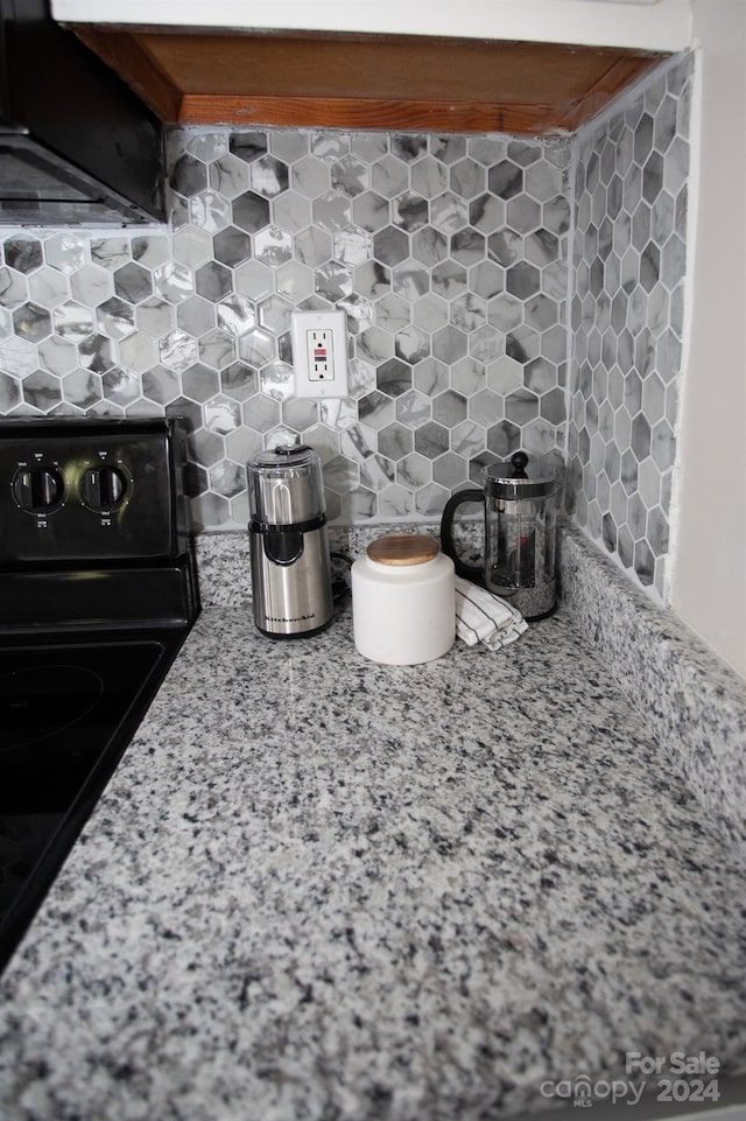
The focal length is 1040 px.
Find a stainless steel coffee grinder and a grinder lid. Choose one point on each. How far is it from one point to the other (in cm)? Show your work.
Stainless steel coffee grinder: pixel (288, 543), depth ≈ 130.3 cm
Grinder lid: pixel (286, 487), depth ≈ 128.7 cm
Gap across the image ≈ 6.9 cm
Depth gap = 130.3 - 128.7 = 1.6 cm
Straight-line distance = √(gap across the image² + depth gap²) = √(6.9² + 1.6²) = 7.1 cm
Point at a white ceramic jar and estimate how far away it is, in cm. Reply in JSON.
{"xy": [403, 601], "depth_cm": 123.6}
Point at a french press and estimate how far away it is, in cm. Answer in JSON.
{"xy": [513, 534], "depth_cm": 139.0}
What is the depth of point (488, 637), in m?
1.30
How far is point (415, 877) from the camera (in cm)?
93.0
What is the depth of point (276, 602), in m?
1.33
